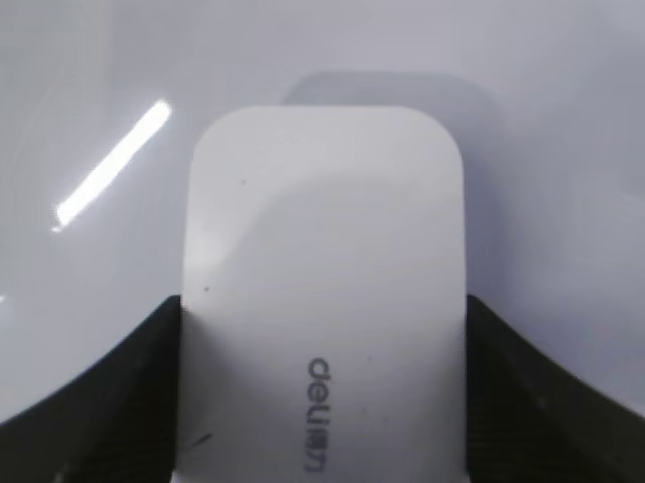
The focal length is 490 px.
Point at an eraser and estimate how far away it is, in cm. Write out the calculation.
Position in the image: (324, 263)
Opposite edges: (181, 293), (466, 295)
Size in the image = sqrt((466 - 181)^2 + (295 - 293)^2) = 285 px
Actual size: about 6.1 cm
Depth = focal length * actual size / size in the image = 490 * 6.1 / 285 = 10.5 cm
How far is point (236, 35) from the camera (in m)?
0.133
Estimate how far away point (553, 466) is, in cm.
7.1
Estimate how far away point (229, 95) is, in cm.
13.4
